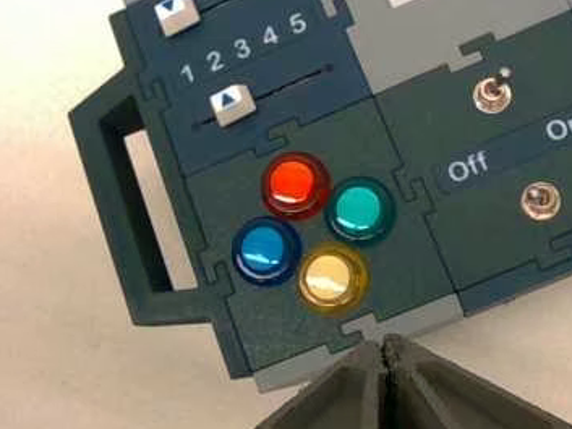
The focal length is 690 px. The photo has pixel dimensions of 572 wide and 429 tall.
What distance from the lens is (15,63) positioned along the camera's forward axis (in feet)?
1.613

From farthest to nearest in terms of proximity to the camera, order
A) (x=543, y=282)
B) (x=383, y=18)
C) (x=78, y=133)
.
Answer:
(x=78, y=133) → (x=383, y=18) → (x=543, y=282)

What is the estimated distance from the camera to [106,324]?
17.39 inches

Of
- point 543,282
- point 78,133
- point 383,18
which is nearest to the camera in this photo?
point 543,282

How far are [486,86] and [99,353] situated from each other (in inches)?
11.19

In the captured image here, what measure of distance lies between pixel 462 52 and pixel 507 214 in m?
0.081

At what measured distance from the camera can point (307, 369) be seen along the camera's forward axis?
0.316m

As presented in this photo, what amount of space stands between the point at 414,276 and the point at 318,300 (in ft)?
0.148

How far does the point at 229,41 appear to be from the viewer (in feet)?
1.167

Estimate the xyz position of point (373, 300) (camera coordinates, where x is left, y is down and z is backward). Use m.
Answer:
(-0.041, 0.040, -0.314)

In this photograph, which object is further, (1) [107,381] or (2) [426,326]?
(1) [107,381]

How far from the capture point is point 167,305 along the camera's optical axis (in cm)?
33.8

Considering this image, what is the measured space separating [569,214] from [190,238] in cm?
17.8

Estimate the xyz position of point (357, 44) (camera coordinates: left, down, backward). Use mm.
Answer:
(-36, -83, -339)

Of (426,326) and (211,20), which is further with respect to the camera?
(211,20)

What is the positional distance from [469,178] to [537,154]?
33 mm

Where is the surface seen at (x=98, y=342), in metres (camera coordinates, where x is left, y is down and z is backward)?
(0.117, 0.081, -0.441)

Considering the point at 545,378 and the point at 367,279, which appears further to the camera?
the point at 545,378

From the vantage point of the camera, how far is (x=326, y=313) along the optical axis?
1.036 ft

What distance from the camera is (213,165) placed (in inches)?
13.61

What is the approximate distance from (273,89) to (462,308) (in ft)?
0.461

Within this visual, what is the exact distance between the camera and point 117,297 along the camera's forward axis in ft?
1.454

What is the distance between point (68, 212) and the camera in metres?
0.462
